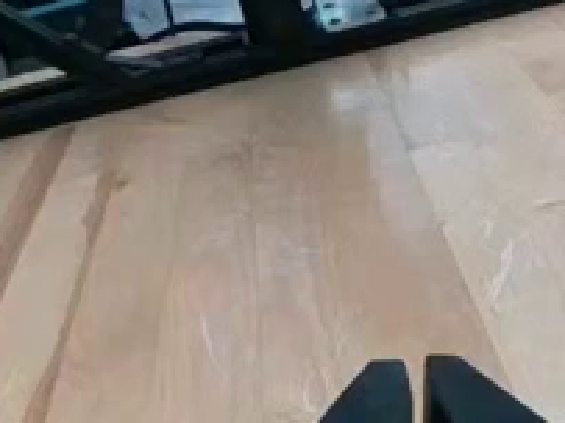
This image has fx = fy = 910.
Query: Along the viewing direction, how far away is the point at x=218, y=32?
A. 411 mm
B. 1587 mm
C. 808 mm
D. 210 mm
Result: C
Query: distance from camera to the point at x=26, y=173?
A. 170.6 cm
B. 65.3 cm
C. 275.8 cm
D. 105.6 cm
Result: B
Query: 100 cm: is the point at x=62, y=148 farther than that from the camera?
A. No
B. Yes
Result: A
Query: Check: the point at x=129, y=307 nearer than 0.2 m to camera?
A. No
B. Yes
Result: A
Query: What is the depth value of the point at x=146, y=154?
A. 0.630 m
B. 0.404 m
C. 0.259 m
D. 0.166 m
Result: A
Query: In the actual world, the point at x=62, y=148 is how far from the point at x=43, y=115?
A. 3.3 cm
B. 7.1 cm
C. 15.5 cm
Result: B
